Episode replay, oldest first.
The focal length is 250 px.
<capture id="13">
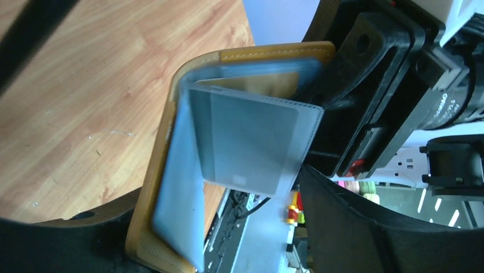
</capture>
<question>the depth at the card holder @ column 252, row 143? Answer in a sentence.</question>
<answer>The image puts the card holder @ column 252, row 143 at a depth of 4.6 inches.</answer>
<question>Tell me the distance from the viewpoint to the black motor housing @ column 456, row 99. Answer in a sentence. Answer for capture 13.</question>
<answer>The z-distance from the camera to the black motor housing @ column 456, row 99 is 5.0 inches.</answer>
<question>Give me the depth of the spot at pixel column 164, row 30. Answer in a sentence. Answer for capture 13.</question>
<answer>The camera sees the spot at pixel column 164, row 30 at a depth of 12.8 inches.</answer>
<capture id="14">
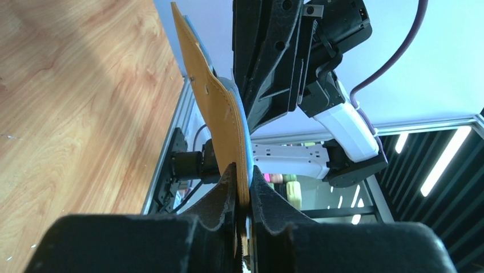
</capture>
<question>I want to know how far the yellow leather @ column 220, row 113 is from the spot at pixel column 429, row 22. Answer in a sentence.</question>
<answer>Measured in 3D, the distance from the yellow leather @ column 220, row 113 to the spot at pixel column 429, row 22 is 28.1 inches.</answer>
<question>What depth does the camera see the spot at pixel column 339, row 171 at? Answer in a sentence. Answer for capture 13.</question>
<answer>The camera sees the spot at pixel column 339, row 171 at a depth of 6.1 inches.</answer>
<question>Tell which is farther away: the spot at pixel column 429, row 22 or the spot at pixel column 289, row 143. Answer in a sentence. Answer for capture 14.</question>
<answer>Between the spot at pixel column 429, row 22 and the spot at pixel column 289, row 143, the object deeper in the scene is the spot at pixel column 289, row 143.</answer>
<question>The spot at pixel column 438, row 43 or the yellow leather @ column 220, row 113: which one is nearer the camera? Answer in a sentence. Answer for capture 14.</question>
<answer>Between the spot at pixel column 438, row 43 and the yellow leather @ column 220, row 113, the one that comes first in depth is the yellow leather @ column 220, row 113.</answer>
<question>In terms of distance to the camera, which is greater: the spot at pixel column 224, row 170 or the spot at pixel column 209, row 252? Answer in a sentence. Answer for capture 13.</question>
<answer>When the spot at pixel column 224, row 170 and the spot at pixel column 209, row 252 are compared by camera distance, the farther is the spot at pixel column 209, row 252.</answer>
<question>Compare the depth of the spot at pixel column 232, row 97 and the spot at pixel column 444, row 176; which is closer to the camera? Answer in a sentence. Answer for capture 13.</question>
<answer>Between the spot at pixel column 232, row 97 and the spot at pixel column 444, row 176, the lens is nearest to the spot at pixel column 232, row 97.</answer>
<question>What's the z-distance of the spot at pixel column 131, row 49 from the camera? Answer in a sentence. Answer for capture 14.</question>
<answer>The image puts the spot at pixel column 131, row 49 at a depth of 17.1 inches.</answer>
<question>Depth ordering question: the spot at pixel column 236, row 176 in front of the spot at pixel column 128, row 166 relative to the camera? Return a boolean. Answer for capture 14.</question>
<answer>True</answer>
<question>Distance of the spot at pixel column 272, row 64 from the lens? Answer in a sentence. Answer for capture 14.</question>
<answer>The estimated depth of the spot at pixel column 272, row 64 from the camera is 7.6 inches.</answer>
